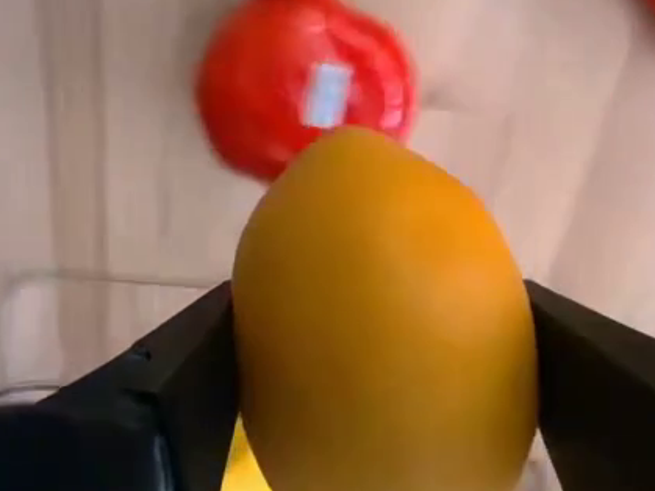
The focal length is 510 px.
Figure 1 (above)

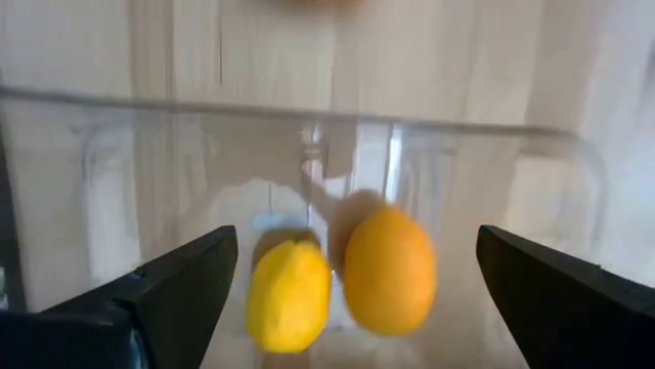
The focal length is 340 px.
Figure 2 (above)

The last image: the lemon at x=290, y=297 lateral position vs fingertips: left by 30 mm
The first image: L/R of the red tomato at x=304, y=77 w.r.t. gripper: left
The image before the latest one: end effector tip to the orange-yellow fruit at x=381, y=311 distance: 35 mm
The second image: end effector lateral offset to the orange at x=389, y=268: right by 24 mm
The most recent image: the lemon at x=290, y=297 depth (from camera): 178 mm
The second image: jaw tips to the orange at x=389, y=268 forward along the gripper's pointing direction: 61 mm
